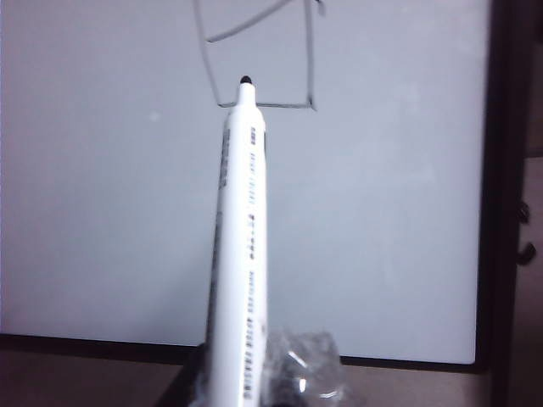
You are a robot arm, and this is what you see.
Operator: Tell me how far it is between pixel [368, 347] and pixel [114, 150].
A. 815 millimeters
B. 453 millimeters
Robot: B
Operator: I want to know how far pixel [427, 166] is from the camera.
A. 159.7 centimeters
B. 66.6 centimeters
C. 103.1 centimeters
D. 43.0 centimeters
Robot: D
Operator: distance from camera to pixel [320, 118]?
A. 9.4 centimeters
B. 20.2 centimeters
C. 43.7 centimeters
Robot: C
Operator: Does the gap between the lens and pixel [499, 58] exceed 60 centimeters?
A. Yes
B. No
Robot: B
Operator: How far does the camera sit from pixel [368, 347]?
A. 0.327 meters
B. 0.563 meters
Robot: B
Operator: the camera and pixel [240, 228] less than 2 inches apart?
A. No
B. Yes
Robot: A
